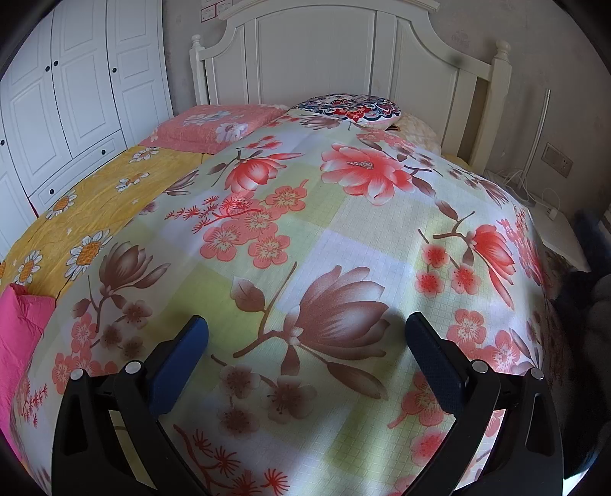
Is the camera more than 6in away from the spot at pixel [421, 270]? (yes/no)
no
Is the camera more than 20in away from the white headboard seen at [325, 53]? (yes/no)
yes
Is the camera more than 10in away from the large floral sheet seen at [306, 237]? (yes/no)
no
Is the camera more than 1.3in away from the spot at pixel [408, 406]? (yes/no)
yes
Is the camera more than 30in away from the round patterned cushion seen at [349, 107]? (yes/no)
no
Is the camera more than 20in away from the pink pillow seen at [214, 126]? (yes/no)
yes
